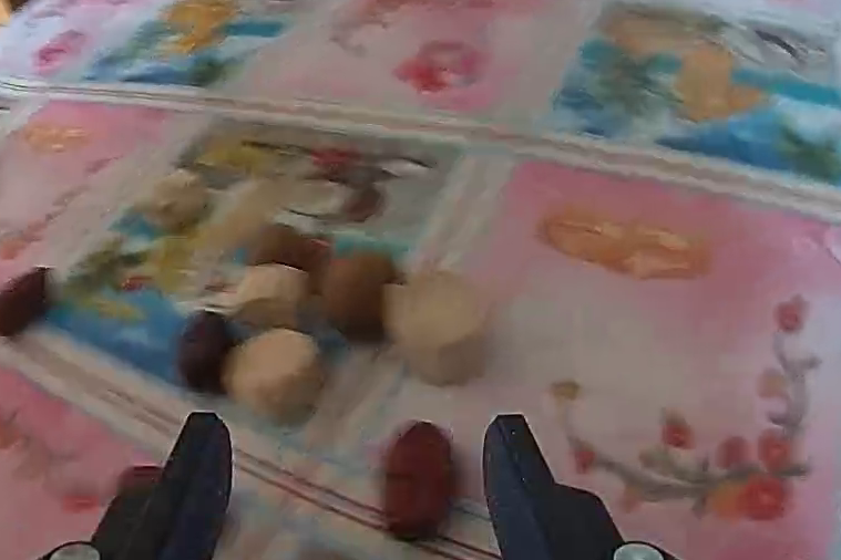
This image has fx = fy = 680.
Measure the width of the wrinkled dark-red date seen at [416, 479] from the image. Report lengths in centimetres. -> Around 1.7 cm, I'd say.
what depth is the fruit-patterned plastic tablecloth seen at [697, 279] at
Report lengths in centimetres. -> The camera is 18.6 cm from the fruit-patterned plastic tablecloth seen at [697, 279].
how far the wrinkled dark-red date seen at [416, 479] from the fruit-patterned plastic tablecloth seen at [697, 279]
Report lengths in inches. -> They're about 4.1 in apart.
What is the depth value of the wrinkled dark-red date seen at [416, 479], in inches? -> 5.8 in or so.
